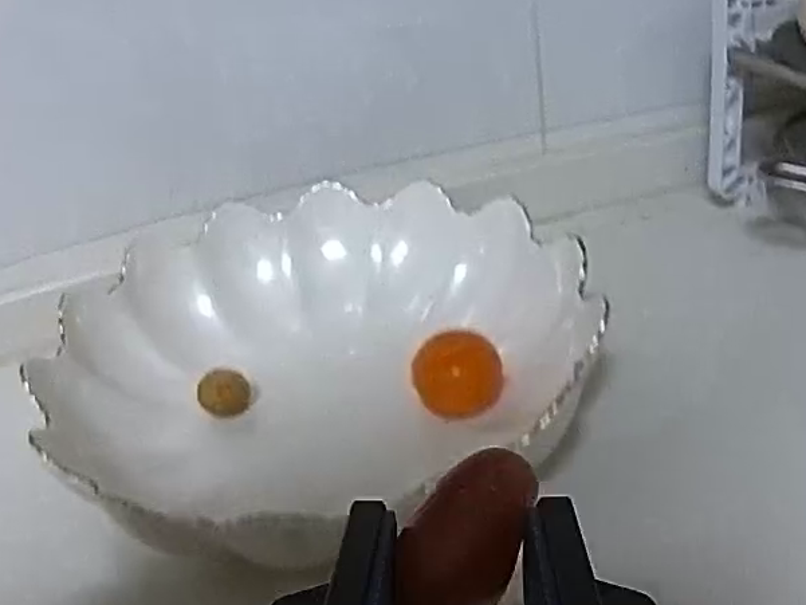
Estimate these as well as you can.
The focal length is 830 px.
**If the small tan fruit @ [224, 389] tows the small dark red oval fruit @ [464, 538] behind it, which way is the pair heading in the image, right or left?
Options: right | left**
left

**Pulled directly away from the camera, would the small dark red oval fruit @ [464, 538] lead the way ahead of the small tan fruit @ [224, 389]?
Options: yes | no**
no

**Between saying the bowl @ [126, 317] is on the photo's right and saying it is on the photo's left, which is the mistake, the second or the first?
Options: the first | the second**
the first

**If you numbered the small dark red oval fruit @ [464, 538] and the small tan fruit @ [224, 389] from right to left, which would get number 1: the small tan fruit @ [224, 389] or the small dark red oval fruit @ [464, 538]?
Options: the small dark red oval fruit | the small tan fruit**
the small dark red oval fruit

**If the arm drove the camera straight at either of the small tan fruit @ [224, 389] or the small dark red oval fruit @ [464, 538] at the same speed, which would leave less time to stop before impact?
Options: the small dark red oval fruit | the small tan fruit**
the small dark red oval fruit

